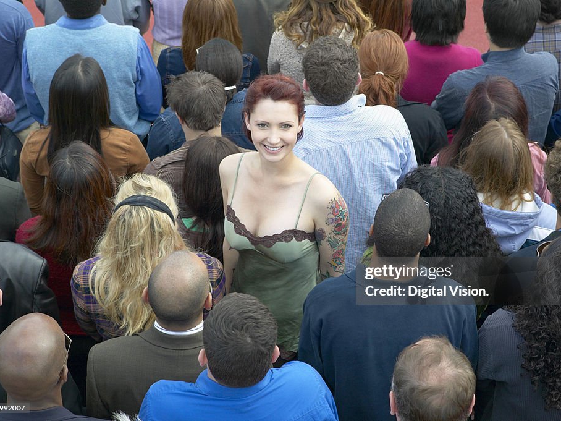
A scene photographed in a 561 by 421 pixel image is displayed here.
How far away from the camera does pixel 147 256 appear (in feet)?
17.3

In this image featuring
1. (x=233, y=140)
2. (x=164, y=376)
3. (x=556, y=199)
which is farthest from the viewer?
(x=233, y=140)

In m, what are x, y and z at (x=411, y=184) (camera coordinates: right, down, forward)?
(0.55, -0.11, 5.54)

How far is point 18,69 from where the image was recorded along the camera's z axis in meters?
9.02

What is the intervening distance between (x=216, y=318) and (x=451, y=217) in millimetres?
1554

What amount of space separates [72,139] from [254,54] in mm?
3348

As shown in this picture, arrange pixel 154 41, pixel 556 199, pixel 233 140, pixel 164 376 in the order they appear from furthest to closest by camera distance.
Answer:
pixel 154 41 > pixel 233 140 > pixel 556 199 > pixel 164 376

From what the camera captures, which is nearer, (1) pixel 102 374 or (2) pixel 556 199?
(1) pixel 102 374

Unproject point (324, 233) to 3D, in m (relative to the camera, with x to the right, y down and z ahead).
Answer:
(0.19, 0.10, 5.62)

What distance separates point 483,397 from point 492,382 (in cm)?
19

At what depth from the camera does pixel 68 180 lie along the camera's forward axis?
230 inches

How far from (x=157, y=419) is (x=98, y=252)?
1689 mm

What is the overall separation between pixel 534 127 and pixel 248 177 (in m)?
2.60

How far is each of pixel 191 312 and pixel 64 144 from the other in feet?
8.92

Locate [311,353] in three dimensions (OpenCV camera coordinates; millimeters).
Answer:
(118, 541, 5011)

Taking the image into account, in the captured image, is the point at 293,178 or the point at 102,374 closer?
the point at 102,374

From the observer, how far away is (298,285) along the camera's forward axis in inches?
230

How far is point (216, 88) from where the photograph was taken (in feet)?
23.3

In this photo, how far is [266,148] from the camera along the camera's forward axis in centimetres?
569

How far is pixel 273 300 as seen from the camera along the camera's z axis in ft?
19.4

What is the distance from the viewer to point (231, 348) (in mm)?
3875

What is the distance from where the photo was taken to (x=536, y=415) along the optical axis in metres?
4.38
